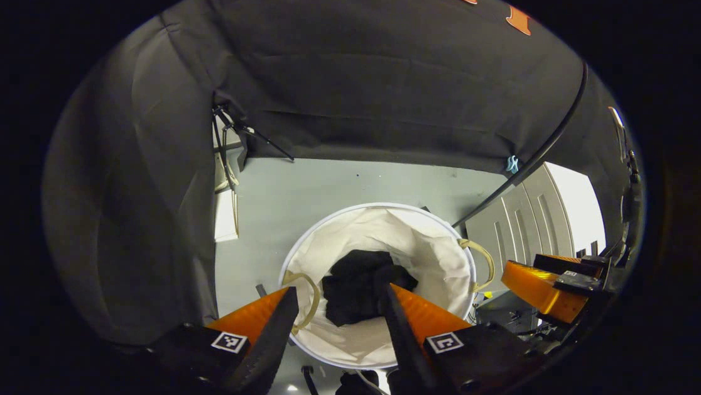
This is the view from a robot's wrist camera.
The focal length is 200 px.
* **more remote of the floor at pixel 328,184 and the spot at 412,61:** the floor at pixel 328,184
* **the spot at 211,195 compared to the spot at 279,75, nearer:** the spot at 279,75
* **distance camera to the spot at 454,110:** 726mm
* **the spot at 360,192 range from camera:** 1040mm
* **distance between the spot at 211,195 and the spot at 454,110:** 1184mm
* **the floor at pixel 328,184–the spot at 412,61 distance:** 772mm
